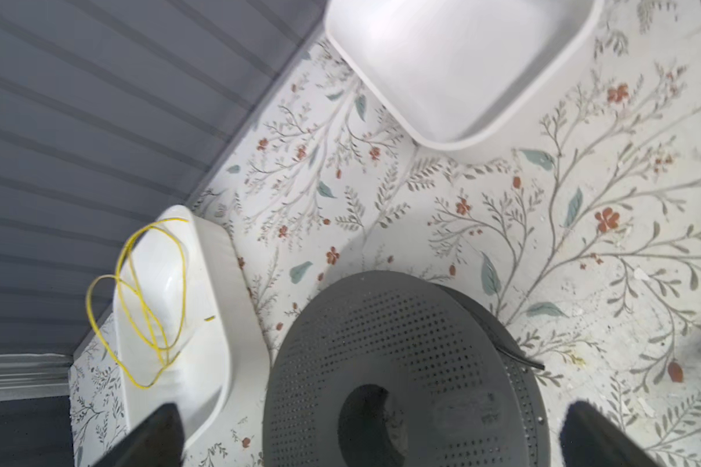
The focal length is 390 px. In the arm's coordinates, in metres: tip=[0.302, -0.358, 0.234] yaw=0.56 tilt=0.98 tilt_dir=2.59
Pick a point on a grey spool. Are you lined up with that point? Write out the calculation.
Grey spool: pixel (385, 335)
Where the gripper would land if lowered straight down: (523, 391)
Error right in the picture: about -0.087 m
Error up in the picture: about 0.031 m
Picture right, in the arm's axes = (cos(yaw), sin(yaw)) = (cos(0.56), sin(0.56)) = (0.847, 0.531)
Picture up, in the arm's axes = (-sin(yaw), cos(yaw)) = (-0.531, 0.847)
Move = error right * picture right + error up * picture up = -0.087 * (0.847, 0.531) + 0.031 * (-0.531, 0.847) = (-0.090, -0.020) m
Goal = tip + move = (0.302, -0.358) + (-0.090, -0.020) = (0.212, -0.378) m
Length of the move = sqrt((-0.090)^2 + (-0.020)^2) = 0.092 m
Lined up (within 0.02 m)? 0.092 >= 0.02, so no
